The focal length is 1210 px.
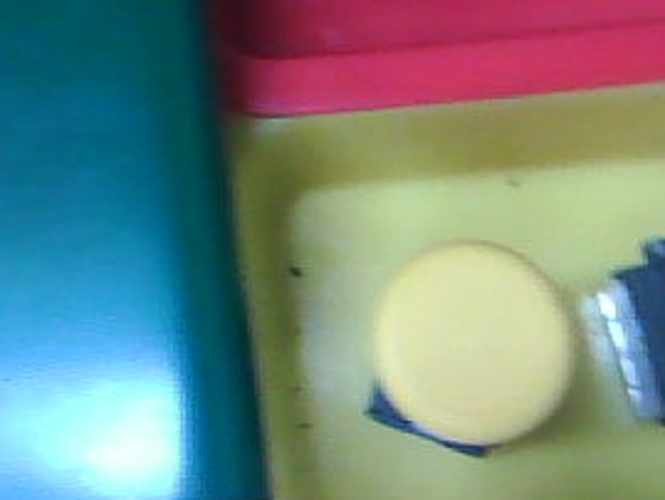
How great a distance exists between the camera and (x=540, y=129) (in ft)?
0.983

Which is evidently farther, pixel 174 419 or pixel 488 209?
pixel 488 209

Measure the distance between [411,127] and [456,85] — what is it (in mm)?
16

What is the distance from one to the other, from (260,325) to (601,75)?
10.1cm

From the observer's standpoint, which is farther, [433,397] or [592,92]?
[592,92]

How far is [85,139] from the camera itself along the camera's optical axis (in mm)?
243

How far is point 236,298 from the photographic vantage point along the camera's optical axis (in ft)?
0.795

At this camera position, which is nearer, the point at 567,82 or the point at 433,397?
the point at 433,397

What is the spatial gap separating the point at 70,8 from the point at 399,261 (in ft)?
0.352

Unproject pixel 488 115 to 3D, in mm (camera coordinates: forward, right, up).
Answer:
(293, 37, 32)

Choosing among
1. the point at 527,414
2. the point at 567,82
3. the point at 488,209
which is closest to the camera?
the point at 527,414

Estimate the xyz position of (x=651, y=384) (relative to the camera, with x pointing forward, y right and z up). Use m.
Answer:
(0.283, 0.073, -0.031)

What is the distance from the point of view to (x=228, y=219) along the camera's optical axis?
24.5 cm

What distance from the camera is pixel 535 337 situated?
22.9cm

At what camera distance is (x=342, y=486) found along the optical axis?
300 mm

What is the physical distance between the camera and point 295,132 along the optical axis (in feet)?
0.945

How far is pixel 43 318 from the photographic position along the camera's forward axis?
23.7 cm

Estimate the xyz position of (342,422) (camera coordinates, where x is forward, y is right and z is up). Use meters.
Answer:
(0.302, 0.002, -0.043)

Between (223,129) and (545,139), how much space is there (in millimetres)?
92

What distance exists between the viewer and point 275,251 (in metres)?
0.305

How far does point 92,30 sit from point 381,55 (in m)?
0.074

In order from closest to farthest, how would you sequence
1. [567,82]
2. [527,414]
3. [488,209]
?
[527,414] < [567,82] < [488,209]
